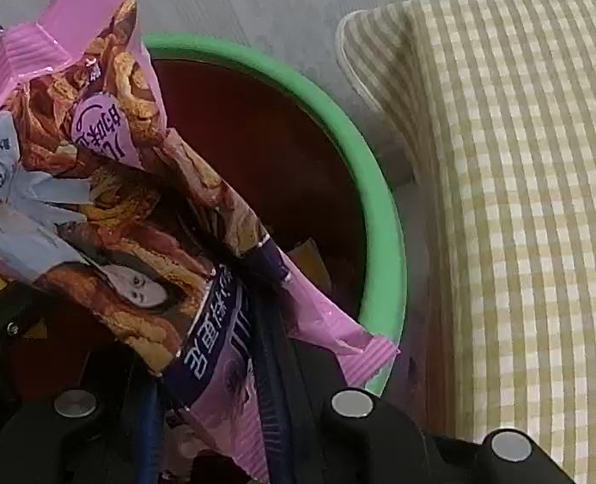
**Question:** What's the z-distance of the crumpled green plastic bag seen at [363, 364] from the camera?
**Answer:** I can't tell, because I don't see any crumpled green plastic bag.

**Question:** How much distance separates the camera from the pink snack bag seen at [110, 232]?
**Answer:** 9.0 cm

